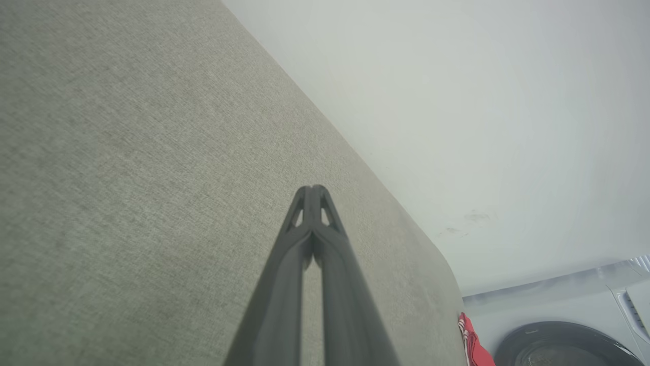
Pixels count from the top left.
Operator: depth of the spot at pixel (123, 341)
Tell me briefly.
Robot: Roughly 12.5 cm.
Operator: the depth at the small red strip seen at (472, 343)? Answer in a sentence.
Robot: The camera is 48.0 cm from the small red strip seen at (472, 343).
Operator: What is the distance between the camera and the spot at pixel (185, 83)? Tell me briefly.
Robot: 22.4 cm.
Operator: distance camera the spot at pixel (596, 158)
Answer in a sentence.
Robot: It's about 66.5 cm away.
